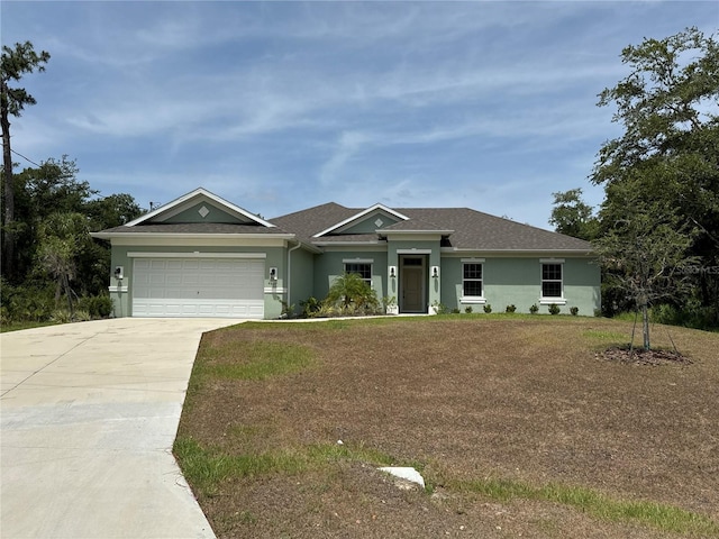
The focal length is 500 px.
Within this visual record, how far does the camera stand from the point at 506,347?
10742 mm

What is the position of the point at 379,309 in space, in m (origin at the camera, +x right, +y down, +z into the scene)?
(0.81, 1.65, 20.61)

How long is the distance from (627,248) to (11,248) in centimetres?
2835

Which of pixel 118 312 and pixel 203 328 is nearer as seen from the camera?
pixel 203 328

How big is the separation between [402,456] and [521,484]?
1.21m

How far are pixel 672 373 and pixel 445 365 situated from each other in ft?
12.4

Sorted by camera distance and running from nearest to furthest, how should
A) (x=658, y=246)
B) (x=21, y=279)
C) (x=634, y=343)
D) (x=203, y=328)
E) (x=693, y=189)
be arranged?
(x=658, y=246)
(x=634, y=343)
(x=203, y=328)
(x=693, y=189)
(x=21, y=279)

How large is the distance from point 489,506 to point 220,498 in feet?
7.16

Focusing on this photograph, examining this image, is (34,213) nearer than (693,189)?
No

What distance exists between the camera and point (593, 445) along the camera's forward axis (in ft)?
19.0

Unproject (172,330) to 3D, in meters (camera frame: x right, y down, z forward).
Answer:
(-5.31, 1.74, 14.18)

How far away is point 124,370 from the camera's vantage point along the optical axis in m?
8.98

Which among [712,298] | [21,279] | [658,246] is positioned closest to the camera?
[658,246]

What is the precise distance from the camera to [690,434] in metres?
6.07

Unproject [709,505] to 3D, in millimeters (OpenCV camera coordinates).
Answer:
(3124, 2111, 4457)

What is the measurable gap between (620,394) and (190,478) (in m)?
6.14

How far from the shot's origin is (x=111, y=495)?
4.09 meters

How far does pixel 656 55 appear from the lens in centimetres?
2177

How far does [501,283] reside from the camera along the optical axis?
2166 centimetres

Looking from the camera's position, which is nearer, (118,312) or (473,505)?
(473,505)

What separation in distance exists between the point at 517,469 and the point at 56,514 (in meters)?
4.12

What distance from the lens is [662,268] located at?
946 centimetres

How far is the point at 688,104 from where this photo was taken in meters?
20.9
